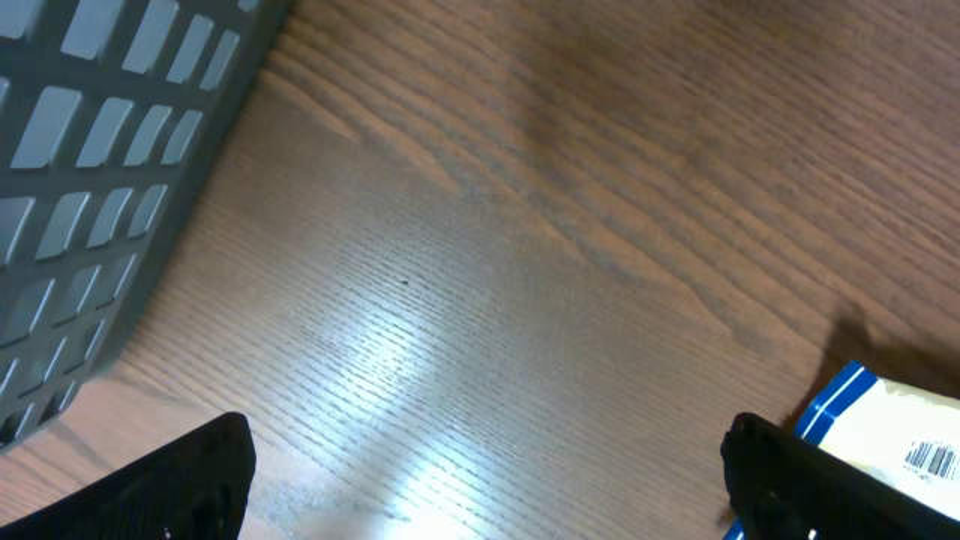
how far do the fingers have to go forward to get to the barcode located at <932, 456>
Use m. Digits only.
0.117
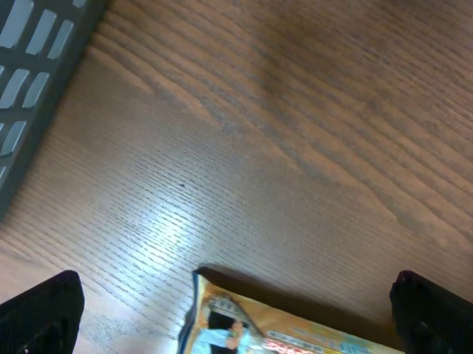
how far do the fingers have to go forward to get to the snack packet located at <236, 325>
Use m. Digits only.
0.097
